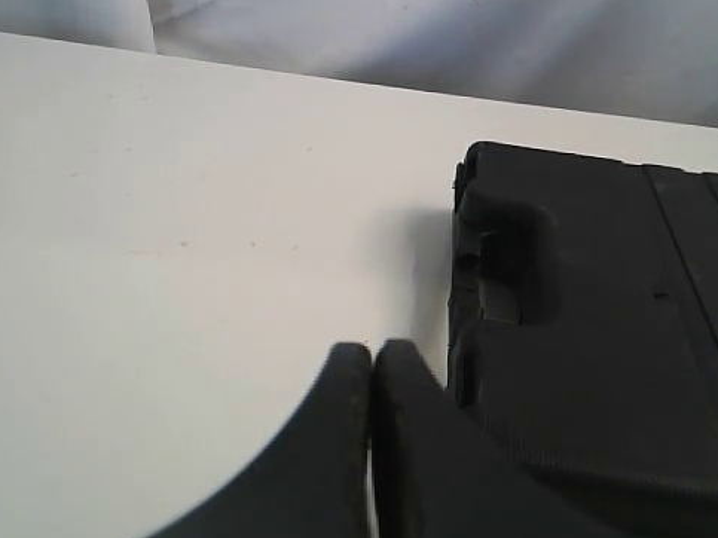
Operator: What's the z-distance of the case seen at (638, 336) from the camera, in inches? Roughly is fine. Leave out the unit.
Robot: 13
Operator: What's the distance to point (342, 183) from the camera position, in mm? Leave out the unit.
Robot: 530
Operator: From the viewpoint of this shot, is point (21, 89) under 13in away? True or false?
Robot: False
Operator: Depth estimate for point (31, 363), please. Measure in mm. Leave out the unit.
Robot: 368
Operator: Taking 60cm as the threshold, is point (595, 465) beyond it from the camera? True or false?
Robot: False
